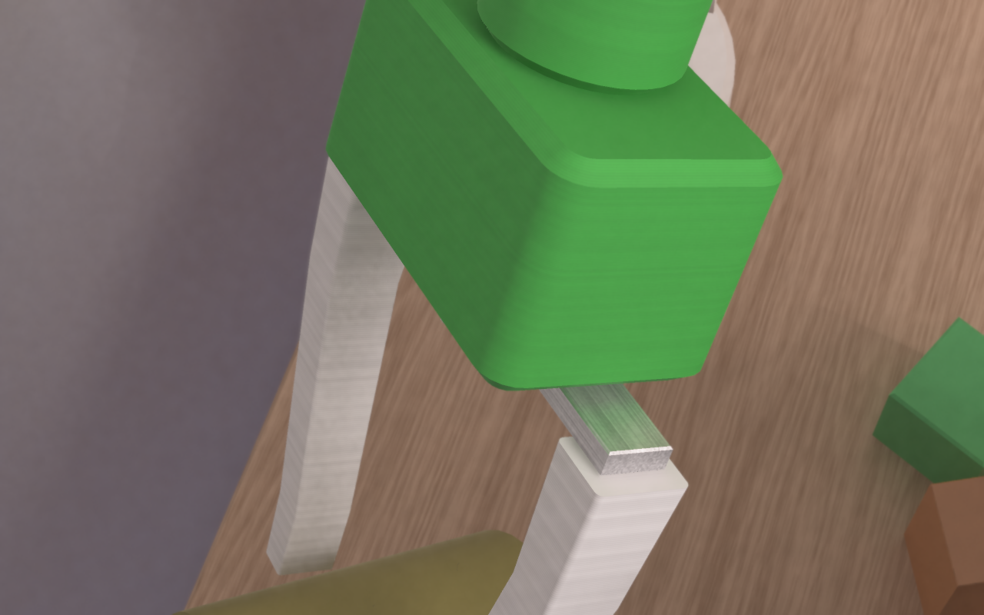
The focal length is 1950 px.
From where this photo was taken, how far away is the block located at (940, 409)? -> 0.753 m
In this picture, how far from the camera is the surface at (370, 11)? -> 0.407 m
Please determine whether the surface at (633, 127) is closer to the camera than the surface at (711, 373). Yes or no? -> yes
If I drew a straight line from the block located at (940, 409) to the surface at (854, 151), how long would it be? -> 0.148 m
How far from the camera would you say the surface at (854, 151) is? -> 0.854 m
